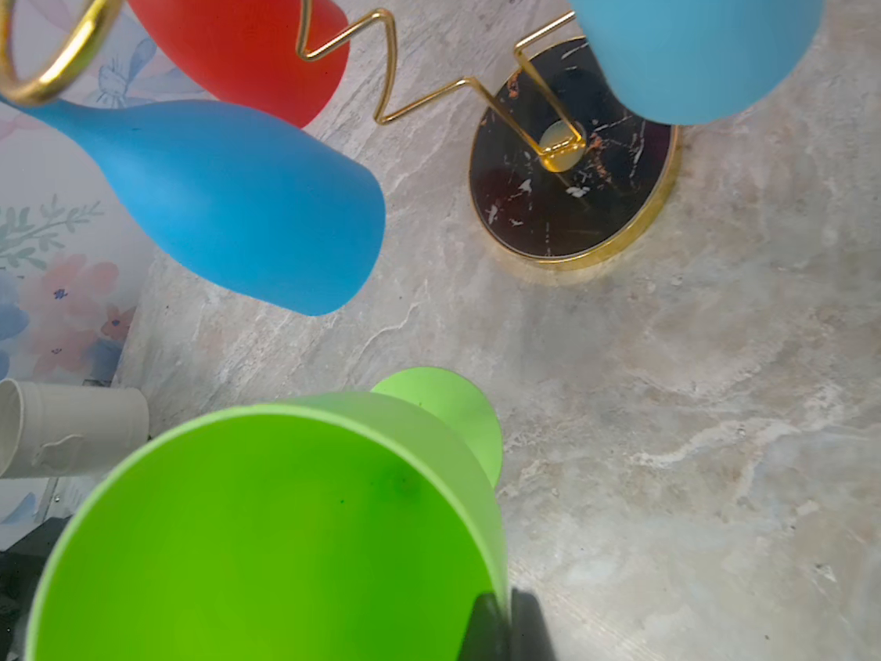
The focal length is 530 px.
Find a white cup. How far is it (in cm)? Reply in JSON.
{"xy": [52, 428], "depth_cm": 50.7}
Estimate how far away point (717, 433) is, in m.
0.31
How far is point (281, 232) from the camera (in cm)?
22.4
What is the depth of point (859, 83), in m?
0.30
